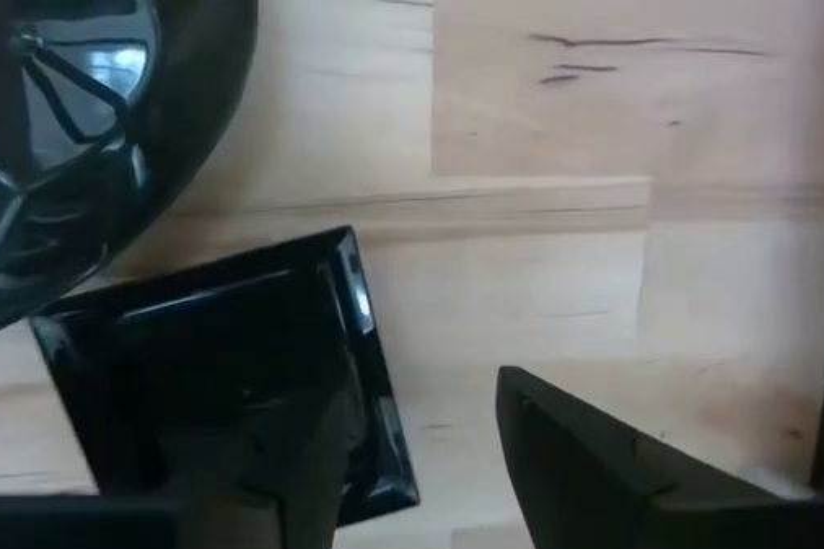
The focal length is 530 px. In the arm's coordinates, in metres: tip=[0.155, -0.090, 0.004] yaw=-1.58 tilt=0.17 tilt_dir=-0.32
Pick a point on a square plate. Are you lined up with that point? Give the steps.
Square plate: pixel (219, 367)
Where the gripper would land: (414, 361)
Gap right in the picture: about -0.044 m
Gap up in the picture: about 0.003 m
Picture right, in the arm's axes = (cos(yaw), sin(yaw)) = (cos(-1.58), sin(-1.58)) = (-0.009, -1.000)
Picture up, in the arm's axes = (-sin(yaw), cos(yaw)) = (1.000, -0.009)
Move = gap right * picture right + gap up * picture up = -0.044 * (-0.009, -1.000) + 0.003 * (1.000, -0.009) = (0.003, 0.044) m
New position = tip + move = (0.155, -0.090) + (0.003, 0.044) = (0.158, -0.046) m
Distance to move = sqrt(0.003^2 + 0.044^2) = 0.044 m
Lined up (within 0.02 m)? 0.044 >= 0.02, so no
